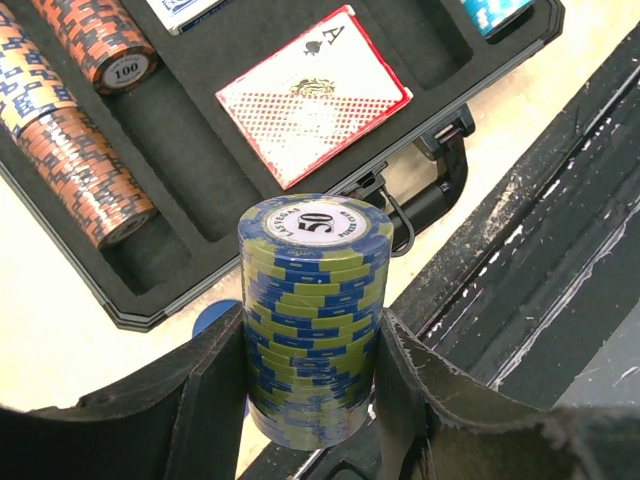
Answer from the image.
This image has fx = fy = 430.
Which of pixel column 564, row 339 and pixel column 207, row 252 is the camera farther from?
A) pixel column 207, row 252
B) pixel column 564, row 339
B) pixel column 564, row 339
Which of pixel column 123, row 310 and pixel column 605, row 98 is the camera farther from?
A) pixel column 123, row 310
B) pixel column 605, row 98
B) pixel column 605, row 98
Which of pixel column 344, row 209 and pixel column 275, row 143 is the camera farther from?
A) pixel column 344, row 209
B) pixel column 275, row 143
B) pixel column 275, row 143
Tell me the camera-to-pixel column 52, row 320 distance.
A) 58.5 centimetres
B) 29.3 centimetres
B) 29.3 centimetres
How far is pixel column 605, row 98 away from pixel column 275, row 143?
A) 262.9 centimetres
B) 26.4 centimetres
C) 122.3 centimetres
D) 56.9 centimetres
B) 26.4 centimetres
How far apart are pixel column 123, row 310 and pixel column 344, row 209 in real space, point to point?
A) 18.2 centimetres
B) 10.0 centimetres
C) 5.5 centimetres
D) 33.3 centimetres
A) 18.2 centimetres
